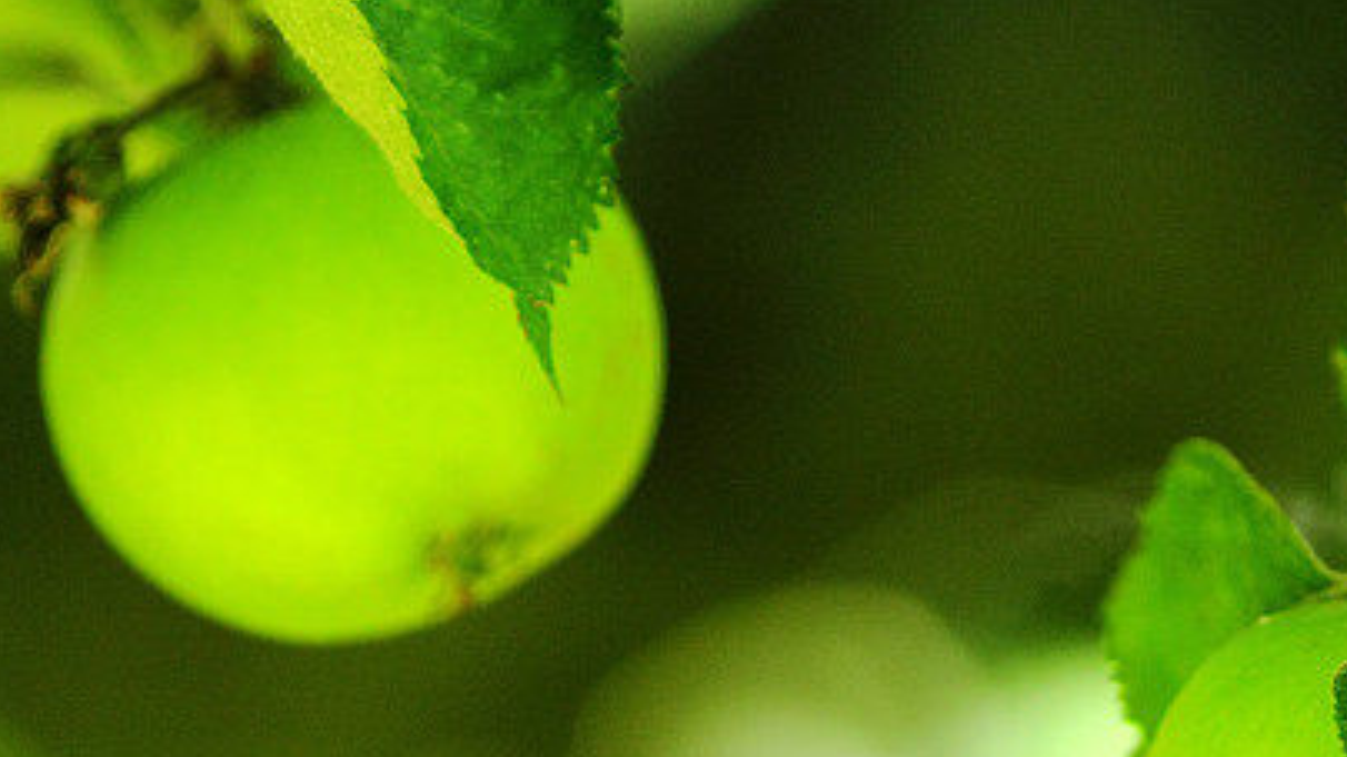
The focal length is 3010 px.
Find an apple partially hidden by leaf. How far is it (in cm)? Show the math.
Location: (335, 388)
Opposite edges: (48, 335), (648, 448)
Span in pixels = √((648 - 48)² + (448 - 335)²) = 611 px
Actual span ≈ 7.2 cm
Distance = focal length × actual span / span in pixels = 3010 × 7.2 / 611 = 35.5 cm
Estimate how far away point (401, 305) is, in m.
0.349
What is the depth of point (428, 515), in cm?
36.9
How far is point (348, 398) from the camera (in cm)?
35.2
